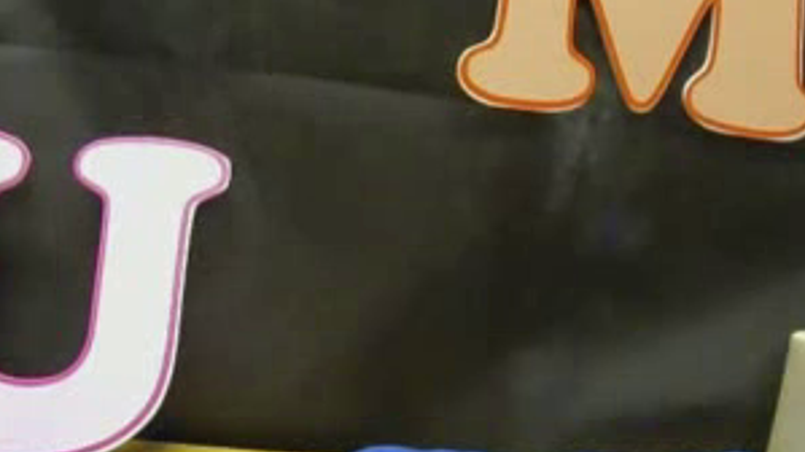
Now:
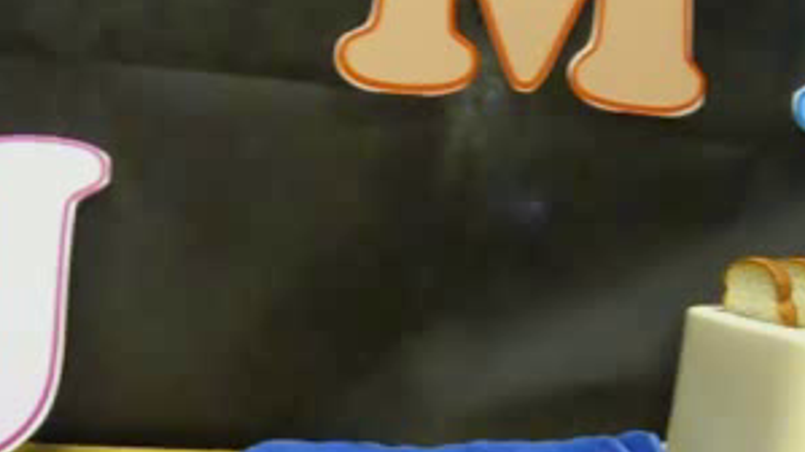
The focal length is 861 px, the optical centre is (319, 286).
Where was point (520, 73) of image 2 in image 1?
[636, 93]
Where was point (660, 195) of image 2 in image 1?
[769, 218]
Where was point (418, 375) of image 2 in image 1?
[527, 387]
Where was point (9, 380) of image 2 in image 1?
[122, 376]
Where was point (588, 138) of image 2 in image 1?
[700, 160]
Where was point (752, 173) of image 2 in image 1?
out of view
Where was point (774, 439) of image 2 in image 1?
out of view
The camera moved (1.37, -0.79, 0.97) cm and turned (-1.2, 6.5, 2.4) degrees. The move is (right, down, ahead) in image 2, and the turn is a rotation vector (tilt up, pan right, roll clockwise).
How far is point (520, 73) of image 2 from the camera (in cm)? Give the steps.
In image 1: (636, 93)
Lens distortion: too large to triangulate
Depth ≈ 74.1 cm
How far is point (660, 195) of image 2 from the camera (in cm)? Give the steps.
In image 1: (769, 218)
Lens distortion: too large to triangulate
Depth ≈ 82.3 cm
